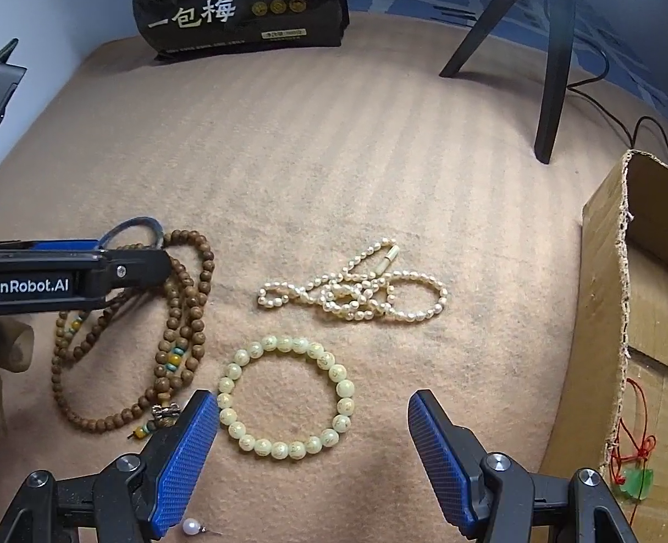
Compared with the point at (329, 448), the point at (515, 179) is farther from the lens by 6.6 cm.
The single pearl earring seen at (192, 527) lies at roughly 11.1 cm from the camera.
From the viewpoint of this photo, the point at (467, 135) is 21.9 cm away.
From the viewpoint of this photo, the point at (34, 360) is 16.0 cm away.
In this image, the depth of the point at (285, 349) is roughly 15.1 cm.
Going straight from the single pearl earring seen at (192, 527) to the point at (34, 360) covers 16.3 cm.
Relative to the camera, the point at (101, 212) sits at a depth of 21.4 cm.
